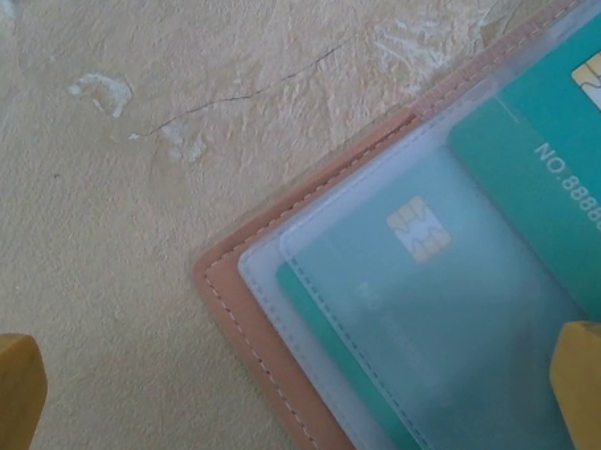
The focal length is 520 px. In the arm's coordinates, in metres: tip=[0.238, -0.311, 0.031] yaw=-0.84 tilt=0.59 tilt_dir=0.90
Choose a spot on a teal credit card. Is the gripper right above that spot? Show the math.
Teal credit card: pixel (592, 151)
Going straight down, the gripper lands at: (297, 340)
Gap right in the image ≈ 0.053 m
Gap up in the image ≈ 0.035 m
Image right, in the arm's axes = (cos(yaw), sin(yaw)) = (cos(-0.84), sin(-0.84)) = (0.667, -0.745)
Image up, in the arm's axes = (-sin(yaw), cos(yaw)) = (0.745, 0.667)
Move = gap right * image right + gap up * image up = 0.053 * (0.667, -0.745) + 0.035 * (0.745, 0.667) = (0.061, -0.016) m
New position = tip + move = (0.238, -0.311) + (0.061, -0.016) = (0.299, -0.327) m
Length of the move = sqrt(0.061^2 + (-0.016)^2) = 0.063 m
Lined up (within 0.02 m)? 0.063 >= 0.02, so no
